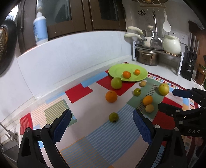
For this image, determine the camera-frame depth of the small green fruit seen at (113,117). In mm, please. 195 mm
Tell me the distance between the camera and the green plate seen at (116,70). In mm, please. 450 mm
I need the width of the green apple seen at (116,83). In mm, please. 46 mm
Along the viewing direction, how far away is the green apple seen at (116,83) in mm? 301 mm
